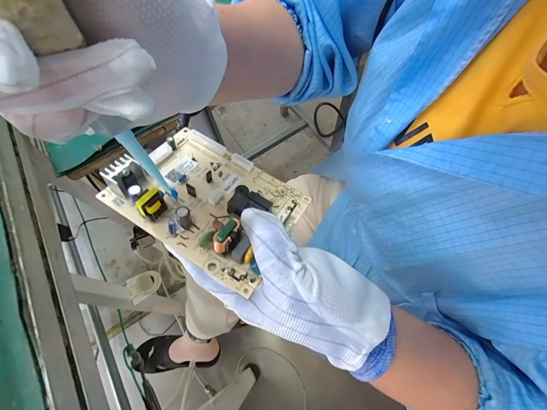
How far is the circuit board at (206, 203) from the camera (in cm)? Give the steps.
Endpoints: (104, 178), (260, 276)
True size ~ 14.6 cm
Size in the image = sqrt((260 - 104)**2 + (276 - 178)**2) = 184 px
Focal length ~ 260 px
Distance from the camera = focal length * true size / size in the image = 260 * 14.6 / 184 = 20.6 cm
